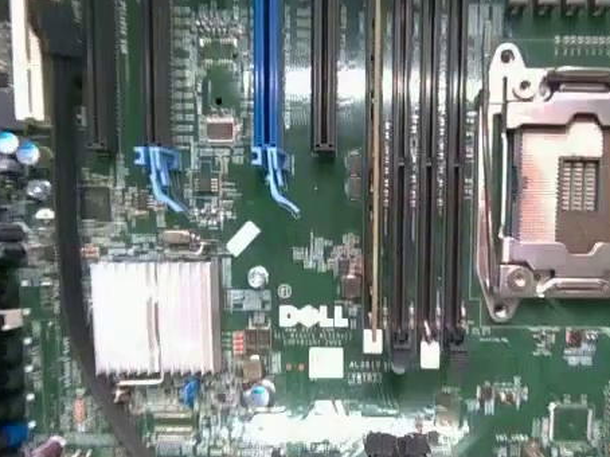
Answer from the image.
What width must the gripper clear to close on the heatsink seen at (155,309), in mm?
46 mm
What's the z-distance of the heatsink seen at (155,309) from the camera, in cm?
19.4 cm
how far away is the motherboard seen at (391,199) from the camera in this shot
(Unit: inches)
7.8 in
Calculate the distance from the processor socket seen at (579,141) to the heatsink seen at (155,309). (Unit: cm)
17.0 cm
